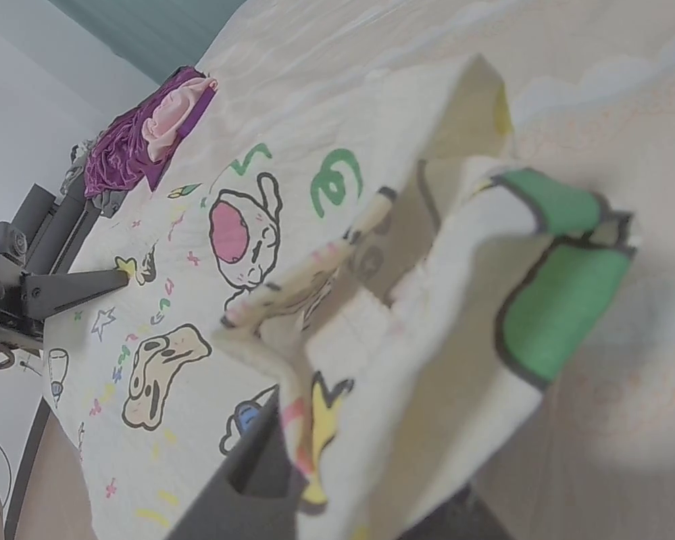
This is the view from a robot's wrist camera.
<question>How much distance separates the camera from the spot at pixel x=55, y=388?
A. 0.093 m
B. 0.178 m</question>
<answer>B.</answer>
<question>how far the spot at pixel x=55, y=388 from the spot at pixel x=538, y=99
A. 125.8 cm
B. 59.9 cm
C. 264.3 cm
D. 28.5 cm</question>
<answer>D.</answer>
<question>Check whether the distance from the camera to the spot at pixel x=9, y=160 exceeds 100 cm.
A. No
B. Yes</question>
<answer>B.</answer>
